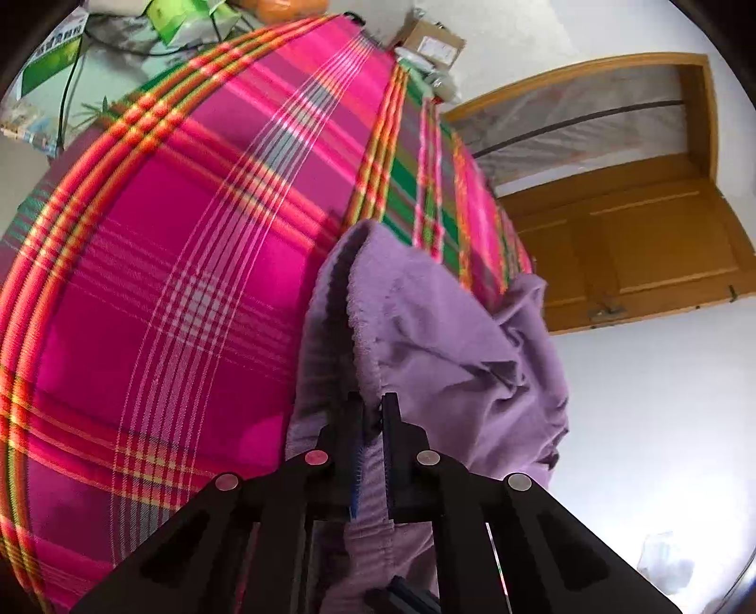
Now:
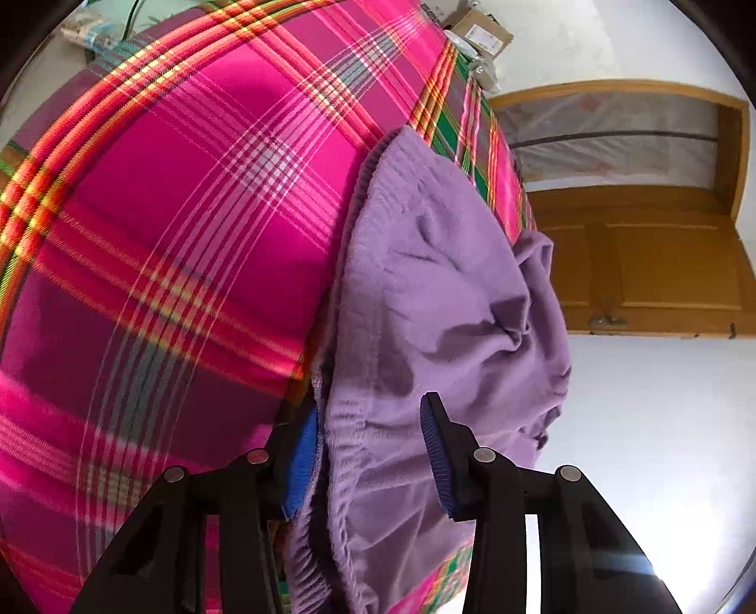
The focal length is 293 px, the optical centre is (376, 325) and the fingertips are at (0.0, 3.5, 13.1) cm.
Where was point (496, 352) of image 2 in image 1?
[495, 401]
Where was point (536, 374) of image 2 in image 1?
[536, 410]
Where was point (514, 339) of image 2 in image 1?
[511, 388]
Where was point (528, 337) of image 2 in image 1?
[524, 385]
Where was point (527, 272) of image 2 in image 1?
[519, 321]
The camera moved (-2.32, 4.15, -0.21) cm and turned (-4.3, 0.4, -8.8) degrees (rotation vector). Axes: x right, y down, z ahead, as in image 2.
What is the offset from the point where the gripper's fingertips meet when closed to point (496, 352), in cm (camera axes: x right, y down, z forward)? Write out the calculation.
Same point in image 1: (495, 401)
Lens distortion: too large to triangulate
Depth ≈ 23.6 cm
Right of the camera ≈ 10.3 cm
Down from the camera ≈ 2.3 cm
Offset = (right, down, depth) - fingertips = (10.3, 2.3, 23.6) - (0.0, 3.5, 13.1) = (10.3, -1.2, 10.5) cm
Between the fingers? no
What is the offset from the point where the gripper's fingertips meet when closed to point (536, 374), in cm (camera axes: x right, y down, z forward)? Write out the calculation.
Same point in image 1: (536, 410)
Lens distortion: too large to triangulate
Depth ≈ 26.3 cm
Right of the camera ≈ 16.2 cm
Down from the camera ≈ 5.1 cm
Offset = (right, down, depth) - fingertips = (16.2, 5.1, 26.3) - (0.0, 3.5, 13.1) = (16.2, 1.6, 13.2) cm
Between the fingers? no
